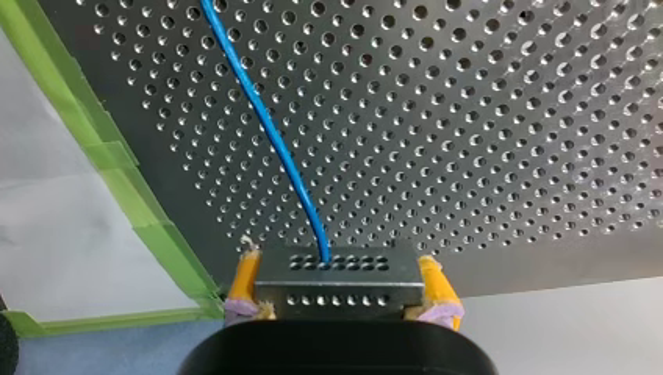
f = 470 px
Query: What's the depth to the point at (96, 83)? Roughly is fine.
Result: 0.35 m.
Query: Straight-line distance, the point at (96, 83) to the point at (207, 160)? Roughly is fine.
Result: 0.10 m.
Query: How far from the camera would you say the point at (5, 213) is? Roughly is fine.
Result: 0.48 m.
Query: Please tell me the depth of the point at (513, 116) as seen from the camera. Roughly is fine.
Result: 0.33 m.
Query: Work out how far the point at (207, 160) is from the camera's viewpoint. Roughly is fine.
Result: 0.39 m.
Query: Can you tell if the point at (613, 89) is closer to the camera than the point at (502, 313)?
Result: Yes.
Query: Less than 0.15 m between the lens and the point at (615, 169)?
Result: No.
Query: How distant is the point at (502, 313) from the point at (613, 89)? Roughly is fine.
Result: 0.29 m.
